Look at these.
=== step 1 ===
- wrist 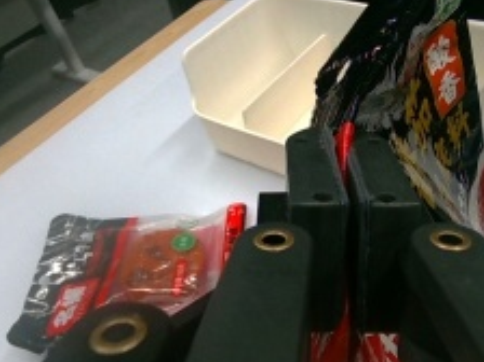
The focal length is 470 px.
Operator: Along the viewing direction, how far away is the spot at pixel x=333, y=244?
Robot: 3.2 in
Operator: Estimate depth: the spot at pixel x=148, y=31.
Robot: 85.1 in
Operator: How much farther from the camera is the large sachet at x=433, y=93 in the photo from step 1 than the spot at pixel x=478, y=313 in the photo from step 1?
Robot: 3.6 in
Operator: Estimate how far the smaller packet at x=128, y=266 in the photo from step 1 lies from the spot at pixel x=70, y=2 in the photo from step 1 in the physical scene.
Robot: 90.9 in
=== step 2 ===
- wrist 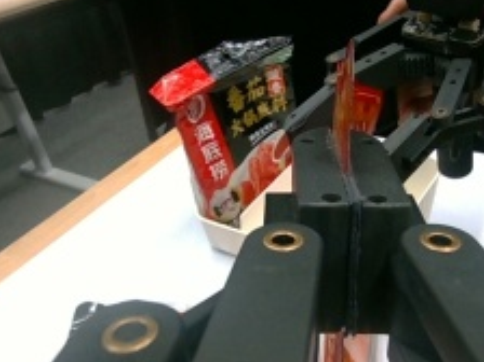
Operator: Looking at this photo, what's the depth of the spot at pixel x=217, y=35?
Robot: 59.5 in
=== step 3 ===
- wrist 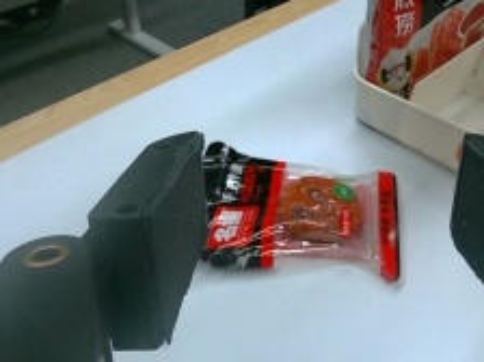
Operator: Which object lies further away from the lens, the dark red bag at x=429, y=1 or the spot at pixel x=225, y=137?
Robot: the spot at pixel x=225, y=137
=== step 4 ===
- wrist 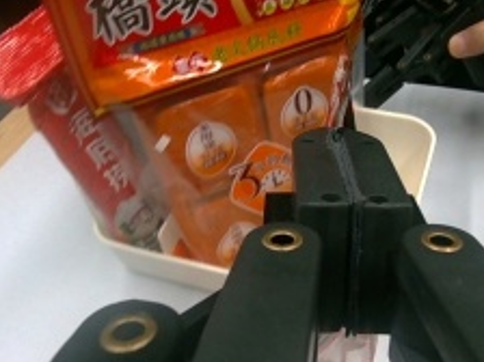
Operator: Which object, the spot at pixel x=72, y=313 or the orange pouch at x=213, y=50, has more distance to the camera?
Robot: the spot at pixel x=72, y=313
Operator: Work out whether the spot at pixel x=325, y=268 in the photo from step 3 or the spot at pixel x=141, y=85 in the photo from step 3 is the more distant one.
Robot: the spot at pixel x=141, y=85 in the photo from step 3
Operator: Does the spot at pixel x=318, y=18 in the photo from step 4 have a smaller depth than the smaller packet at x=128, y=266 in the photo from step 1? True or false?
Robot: true
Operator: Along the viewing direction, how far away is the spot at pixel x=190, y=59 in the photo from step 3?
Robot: 22.1 in
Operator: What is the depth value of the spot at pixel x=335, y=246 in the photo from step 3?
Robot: 12.3 in
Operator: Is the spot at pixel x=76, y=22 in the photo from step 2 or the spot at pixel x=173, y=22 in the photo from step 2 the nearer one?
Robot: the spot at pixel x=173, y=22 in the photo from step 2
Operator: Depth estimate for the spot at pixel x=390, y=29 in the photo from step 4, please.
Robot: 15.2 in
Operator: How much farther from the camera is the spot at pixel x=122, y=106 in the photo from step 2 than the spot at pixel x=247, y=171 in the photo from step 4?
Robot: 88.9 in
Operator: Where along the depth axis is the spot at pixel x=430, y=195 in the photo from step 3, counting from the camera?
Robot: 14.3 in
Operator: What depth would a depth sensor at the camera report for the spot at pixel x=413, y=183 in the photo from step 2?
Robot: 18.6 in
